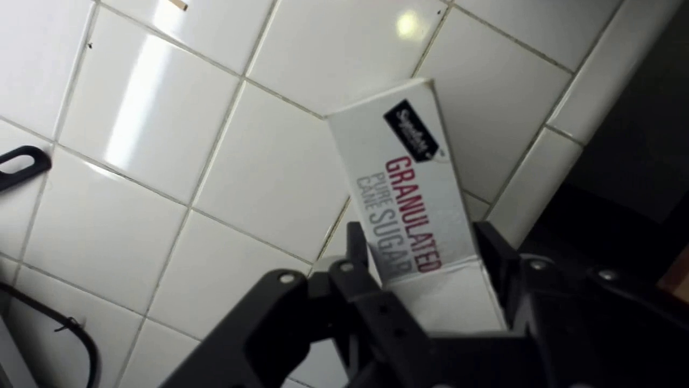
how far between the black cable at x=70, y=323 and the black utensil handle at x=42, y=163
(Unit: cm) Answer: 14
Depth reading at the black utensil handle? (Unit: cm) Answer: 31
